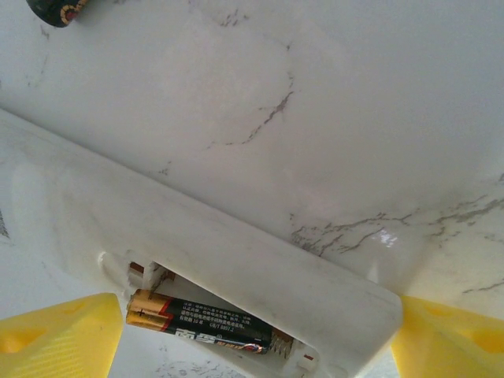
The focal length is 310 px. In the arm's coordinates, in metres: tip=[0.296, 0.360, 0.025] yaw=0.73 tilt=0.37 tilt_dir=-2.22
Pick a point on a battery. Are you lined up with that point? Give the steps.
Battery: at (177, 316)
Where the gripper would land: (253, 311)
Gap right in the image ≈ -0.019 m
Gap up in the image ≈ 0.002 m
Image right, in the arm's axes = (cos(yaw), sin(yaw)) = (cos(0.73), sin(0.73)) = (0.745, 0.667)
Image up, in the arm's axes = (-sin(yaw), cos(yaw)) = (-0.667, 0.745)
Move = gap right × image right + gap up × image up = -0.019 × (0.745, 0.667) + 0.002 × (-0.667, 0.745) = (-0.015, -0.011) m
Goal = tip + move = (0.296, 0.360) + (-0.015, -0.011) = (0.281, 0.349) m
Distance to move = √((-0.015)² + (-0.011)²) = 0.019 m
Lined up (within 0.02 m)? 0.019 < 0.02, so yes
